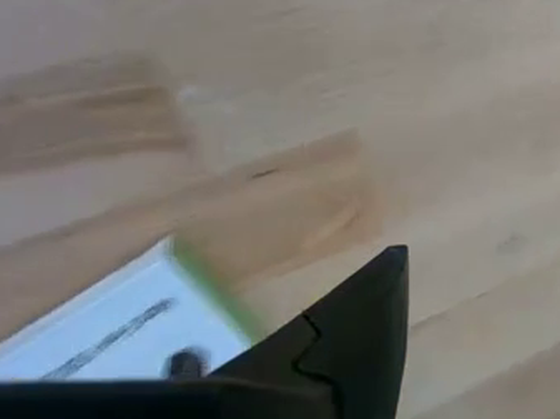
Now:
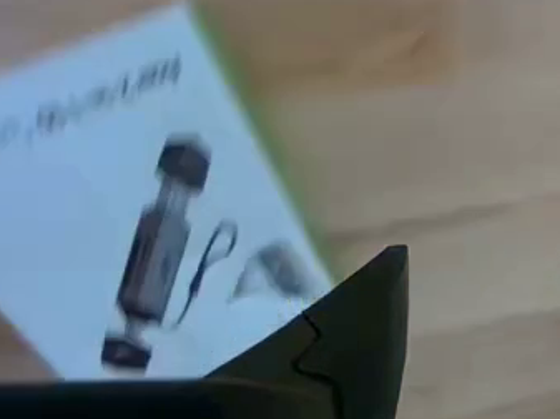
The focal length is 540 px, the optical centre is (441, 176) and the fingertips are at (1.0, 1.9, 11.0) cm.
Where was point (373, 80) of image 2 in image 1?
[323, 255]
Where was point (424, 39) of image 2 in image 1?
[358, 212]
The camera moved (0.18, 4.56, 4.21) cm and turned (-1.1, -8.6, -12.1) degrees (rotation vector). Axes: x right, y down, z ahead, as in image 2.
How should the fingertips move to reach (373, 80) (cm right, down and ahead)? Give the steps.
In image 1: (323, 255)
Lens distortion: small
Corrected for the turn = (323, 255) rotated by (1.1, 8.6, 12.1) degrees = (393, 225)
Shift in y = 225 - 80 = 145 px
Pixels from centre = 225 - 176 = 49 px
Depth = (focal length * move down - pixels from centre * move ahead) / shift = (540 * 4.56 - 49 * 4.21) / 145 = (2462.4 - 206.29) / 145 = 2256.11 / 145 = 15.6 cm
Right of the camera = (x - centre x) * depth / focal length = (373 - 441) * 15.6 / 540 = -2.0 cm
Down from the camera = (y - centre y) * depth / focal length = (80 - 176) * 15.6 / 540 = -2.8 cm
From the fingertips = (right, down, depth) - fingertips = (-2.0, -2.8, 15.6) - (1.0, 1.9, 11.0) = (-3.0, -4.7, 4.6) cm
Between the fingers? no
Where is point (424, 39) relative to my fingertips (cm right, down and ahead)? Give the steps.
In image 1: (358, 212)
Lens distortion: small
Corrected for the turn = (358, 212) rotated by (1.1, 8.6, 12.1) degrees = (435, 192)
Shift in y = 192 - 39 = 153 px
Pixels from centre = 192 - 176 = 16 px
Depth = (focal length * move down - pixels from centre * move ahead) / shift = (540 * 4.56 - 16 * 4.21) / 153 = (2462.4 - 67.36) / 153 = 2395.04 / 153 = 15.7 cm
Right of the camera = (x - centre x) * depth / focal length = (424 - 441) * 15.7 / 540 = -0.5 cm
Down from the camera = (y - centre y) * depth / focal length = (39 - 176) * 15.7 / 540 = -4.0 cm
From the fingertips = (right, down, depth) - fingertips = (-0.5, -4.0, 15.7) - (1.0, 1.9, 11.0) = (-1.5, -5.9, 4.7) cm
Between the fingers? no
